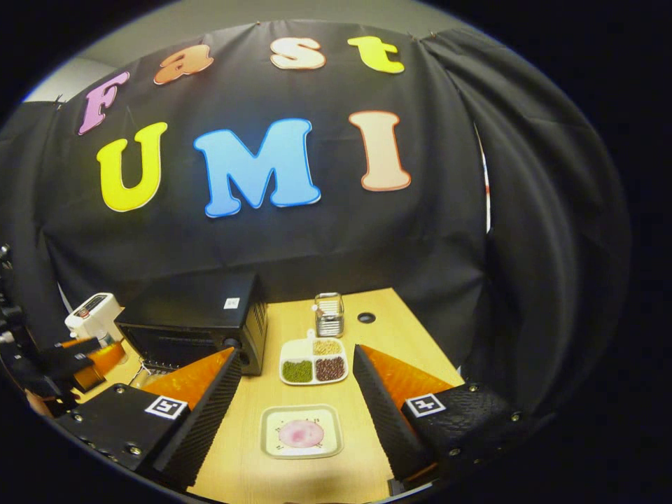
pixel (349, 101) z distance from camera: 571 millimetres.
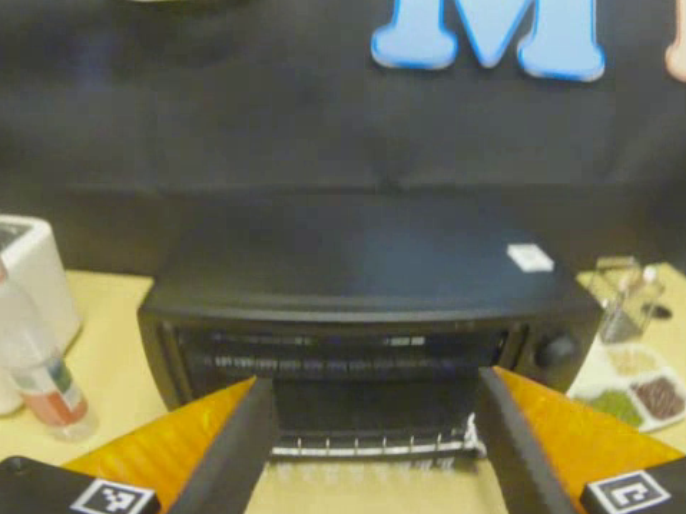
pixel (37, 191) z distance from camera: 592 millimetres.
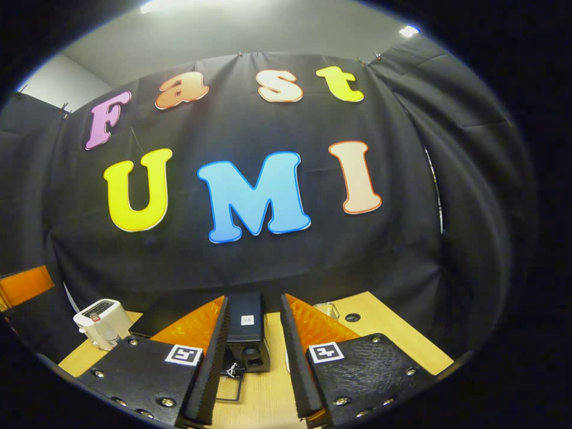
pixel (123, 320) z distance from camera: 384 millimetres.
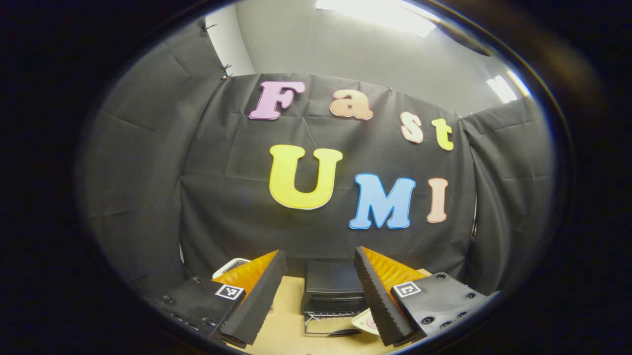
pixel (213, 100) z distance from camera: 743 millimetres.
